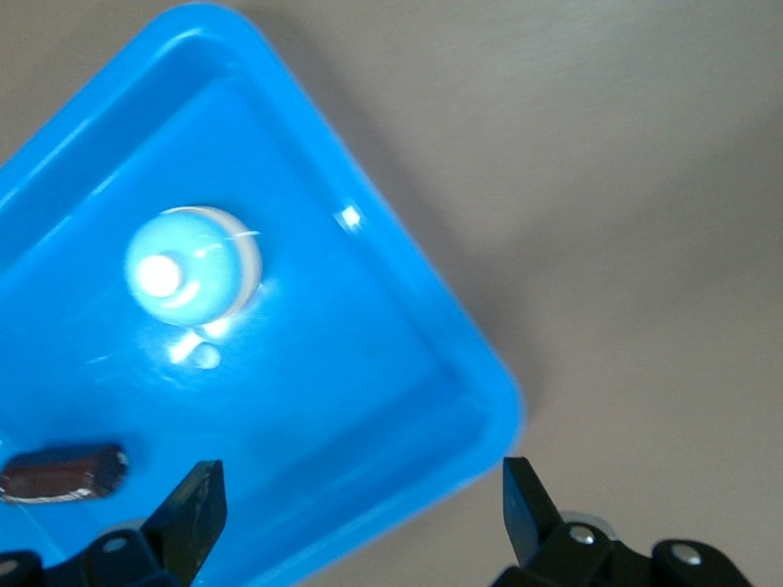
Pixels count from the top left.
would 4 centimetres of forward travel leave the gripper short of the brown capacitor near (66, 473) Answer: Yes
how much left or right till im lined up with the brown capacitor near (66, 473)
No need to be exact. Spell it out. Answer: Seventeen centimetres left
